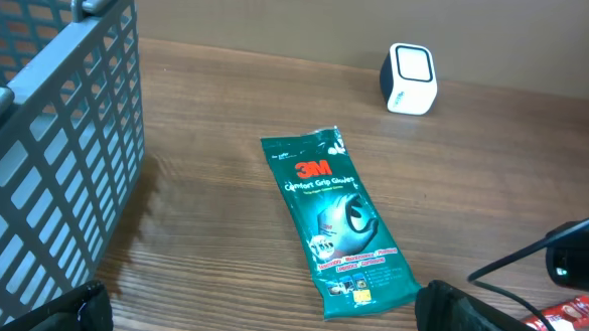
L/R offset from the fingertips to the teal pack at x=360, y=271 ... 11.2cm right
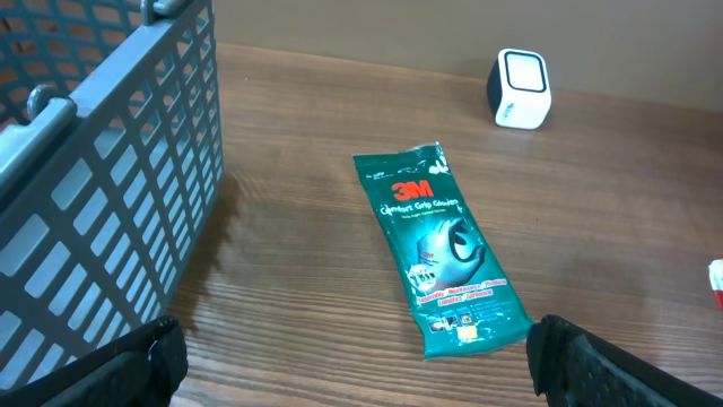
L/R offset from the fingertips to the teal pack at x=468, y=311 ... 11.3cm right
